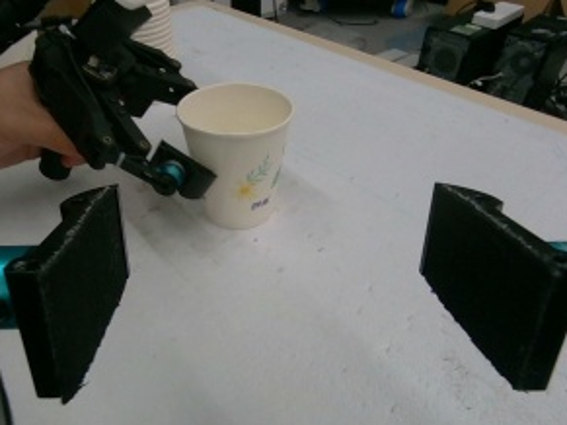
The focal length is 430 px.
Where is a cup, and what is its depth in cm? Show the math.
Location: (234, 114)
Endpoints: (227, 85), (266, 220)
Apparent span = sqrt((266 - 227)^2 + (220 - 85)^2) = 141 px
Physical span: about 9.6 cm
Depth = focal length * physical span / apparent span = 430 * 9.6 / 141 = 29.3 cm
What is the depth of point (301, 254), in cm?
28.1
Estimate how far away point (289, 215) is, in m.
0.310
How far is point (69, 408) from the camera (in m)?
0.209
